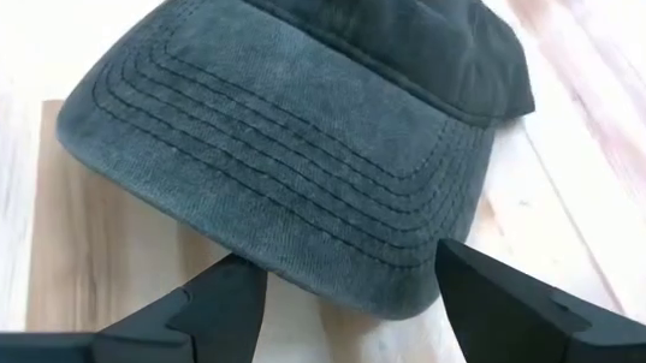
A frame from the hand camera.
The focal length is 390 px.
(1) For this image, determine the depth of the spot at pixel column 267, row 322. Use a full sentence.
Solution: The z-distance from the camera to the spot at pixel column 267, row 322 is 12.8 cm.
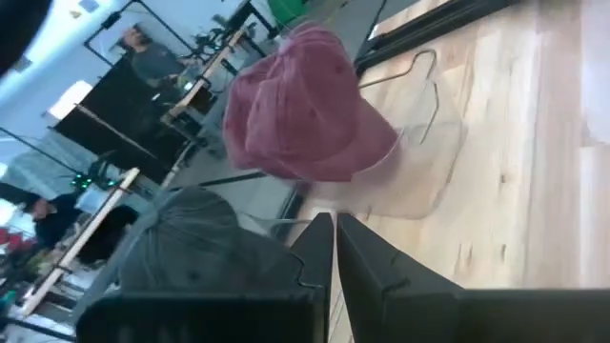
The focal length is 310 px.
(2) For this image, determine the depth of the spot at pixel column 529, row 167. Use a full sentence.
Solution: The z-distance from the camera to the spot at pixel column 529, row 167 is 29.0 cm.
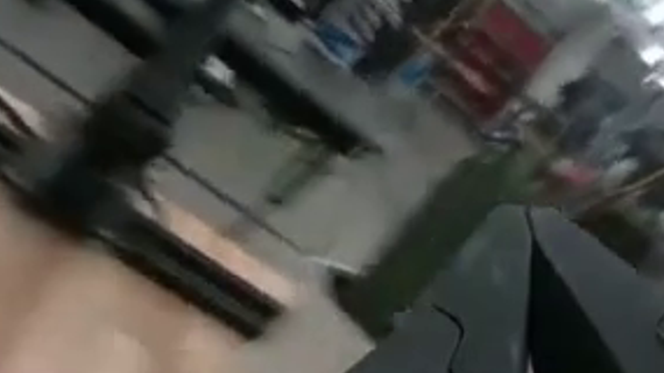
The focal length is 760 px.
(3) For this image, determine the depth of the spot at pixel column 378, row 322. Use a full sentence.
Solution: The z-distance from the camera to the spot at pixel column 378, row 322 is 76.6 cm.
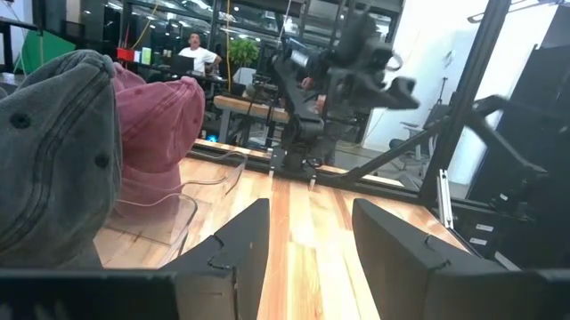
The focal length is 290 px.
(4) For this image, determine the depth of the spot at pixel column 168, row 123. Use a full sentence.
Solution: The z-distance from the camera to the spot at pixel column 168, row 123 is 36.9 cm.
